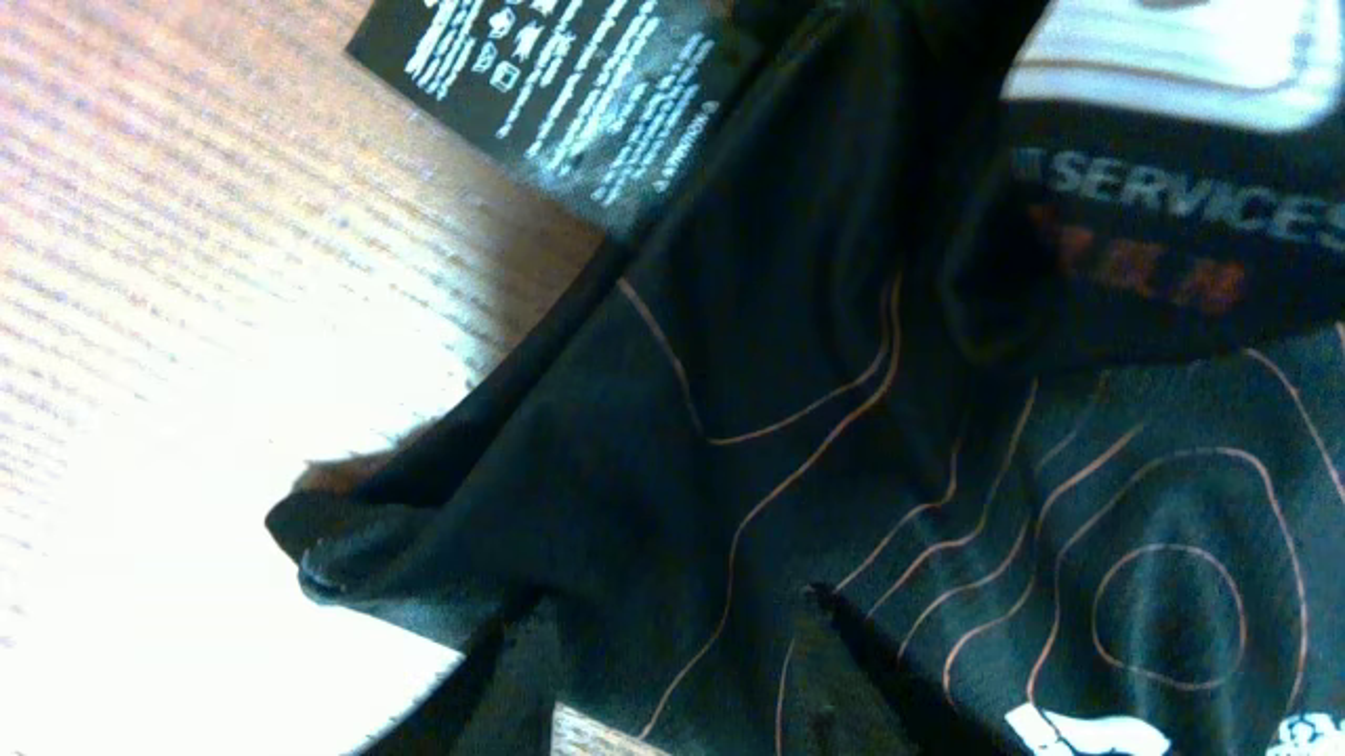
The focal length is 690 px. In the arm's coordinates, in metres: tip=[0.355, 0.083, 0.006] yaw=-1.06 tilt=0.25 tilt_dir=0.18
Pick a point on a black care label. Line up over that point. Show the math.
Black care label: pixel (551, 85)
Spot straight below the gripper: (664, 573)
Gap right in the image ≈ -0.016 m
Gap up in the image ≈ 0.072 m
Image right, in the arm's axes = (cos(yaw), sin(yaw)) = (cos(-1.06), sin(-1.06)) = (0.489, -0.872)
Image up, in the arm's axes = (-sin(yaw), cos(yaw)) = (0.872, 0.489)
Move = gap right × image right + gap up × image up = -0.016 × (0.489, -0.872) + 0.072 × (0.872, 0.489) = (0.055, 0.049) m
New position = tip + move = (0.355, 0.083) + (0.055, 0.049) = (0.410, 0.132) m
Distance to move = √(0.055² + 0.049²) = 0.074 m
Already lined up (within 0.02 m)? 0.074 ≥ 0.02, so no
